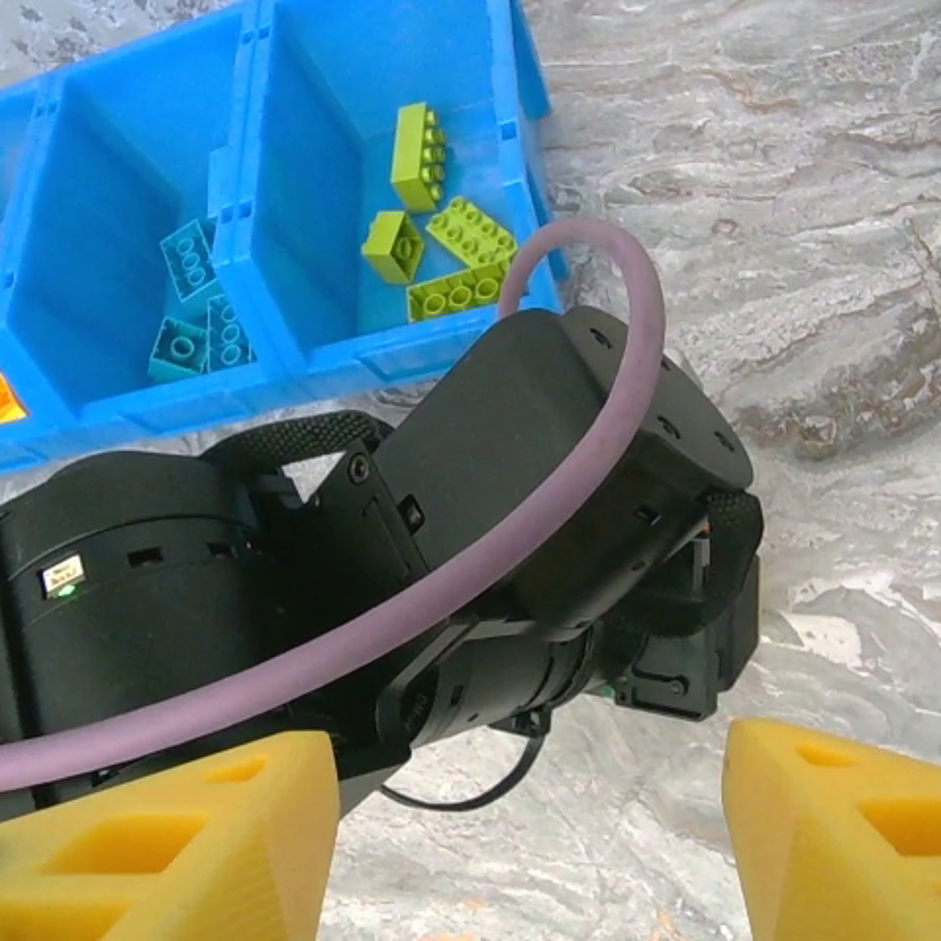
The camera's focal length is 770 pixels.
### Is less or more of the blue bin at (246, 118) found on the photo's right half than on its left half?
Less

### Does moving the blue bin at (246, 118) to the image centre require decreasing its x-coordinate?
No

